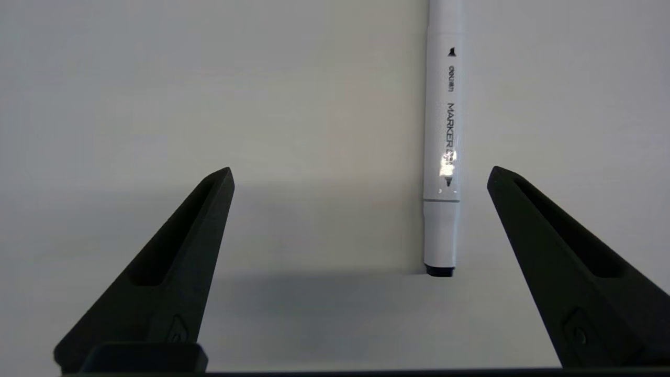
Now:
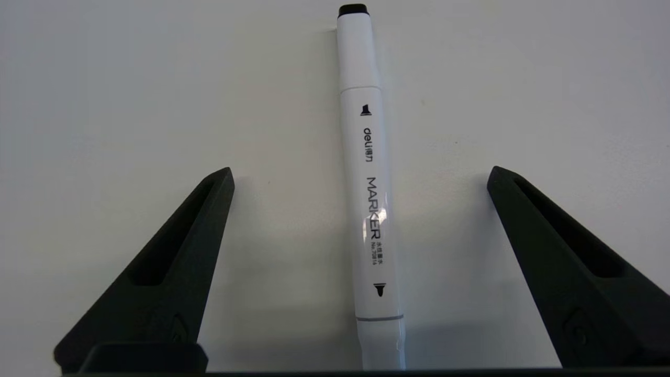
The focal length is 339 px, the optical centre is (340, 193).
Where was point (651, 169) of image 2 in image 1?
[631, 123]
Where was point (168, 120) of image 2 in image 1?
[273, 37]
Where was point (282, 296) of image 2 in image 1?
[362, 186]
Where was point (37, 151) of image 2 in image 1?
[158, 50]
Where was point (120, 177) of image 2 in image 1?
[232, 81]
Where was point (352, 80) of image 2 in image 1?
[435, 25]
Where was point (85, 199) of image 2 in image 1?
[203, 96]
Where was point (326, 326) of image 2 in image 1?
[393, 210]
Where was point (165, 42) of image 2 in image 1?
out of view
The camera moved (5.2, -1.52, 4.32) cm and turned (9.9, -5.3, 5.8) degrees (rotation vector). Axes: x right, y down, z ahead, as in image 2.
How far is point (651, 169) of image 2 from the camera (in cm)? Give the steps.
Match in image 1: (631, 123)
Lens distortion: small
Corrected for the turn = (631, 123) rotated by (-9.9, 5.3, -5.8) degrees = (674, 147)
Parallax in x = 674 - 651 = 23 px
Pixels from centre = 674 - 340 = 334 px
Depth = (focal length · move right - pixels from centre · move ahead) / parallax = (339 · 5.2 - 334 · 4.32) / 23 = (1762.8 - 1442.88) / 23 = 319.92 / 23 = 13.9 cm
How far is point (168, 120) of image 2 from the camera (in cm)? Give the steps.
Match in image 1: (273, 37)
Lens distortion: small
Corrected for the turn = (273, 37) rotated by (-9.9, 5.3, -5.8) degrees = (297, 110)
Parallax in x = 297 - 168 = 129 px
Pixels from centre = 297 - 340 = -43 px
Depth = (focal length · move right - pixels from centre · move ahead) / parallax = (339 · 5.2 - (-43) · 4.32) / 129 = (1762.8 - (-185.76)) / 129 = 1948.56 / 129 = 15.1 cm
